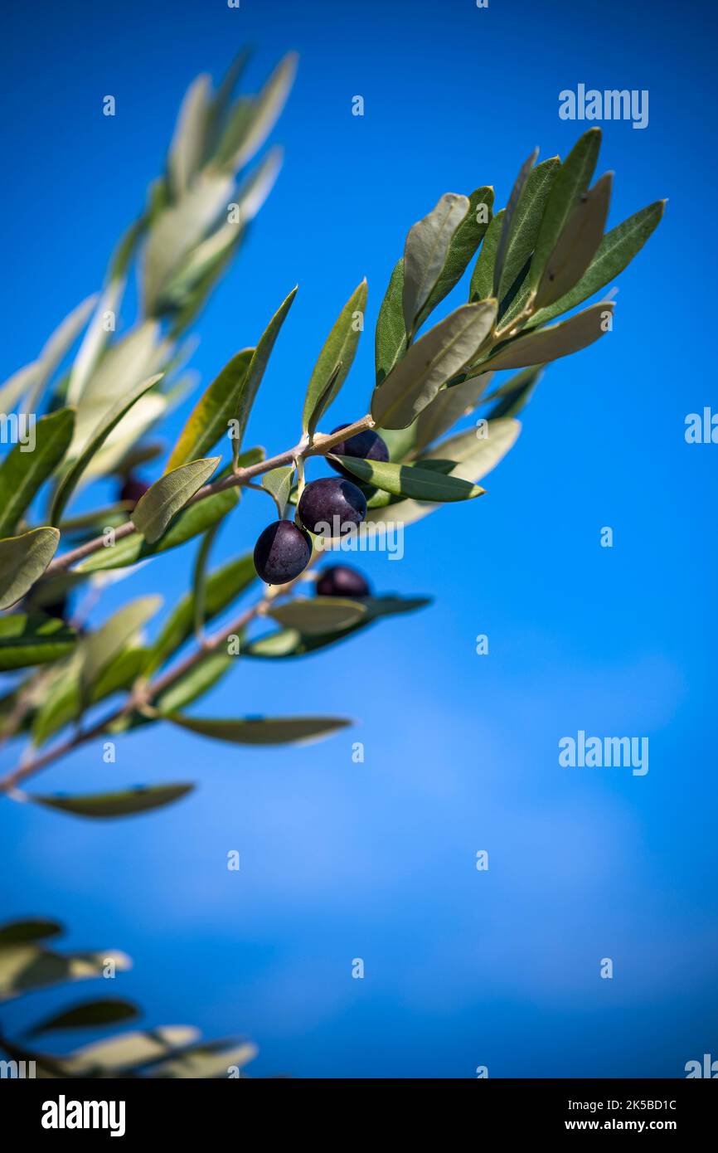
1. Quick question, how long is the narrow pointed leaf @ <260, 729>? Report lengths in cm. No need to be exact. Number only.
6
